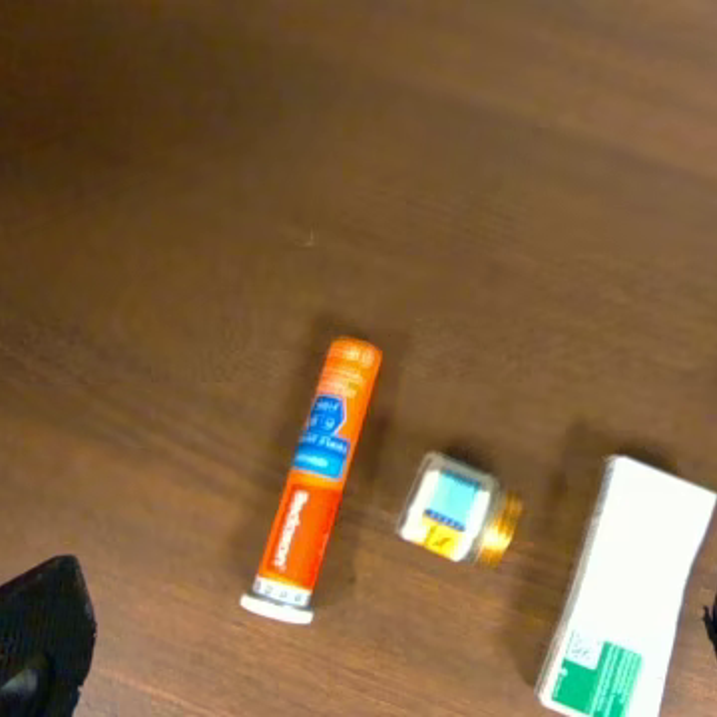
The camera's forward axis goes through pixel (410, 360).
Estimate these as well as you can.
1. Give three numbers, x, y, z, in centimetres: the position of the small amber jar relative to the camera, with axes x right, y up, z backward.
(2.2, -6.9, -30.0)
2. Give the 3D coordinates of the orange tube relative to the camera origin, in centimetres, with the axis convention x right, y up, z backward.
(-4.5, -5.6, -31.5)
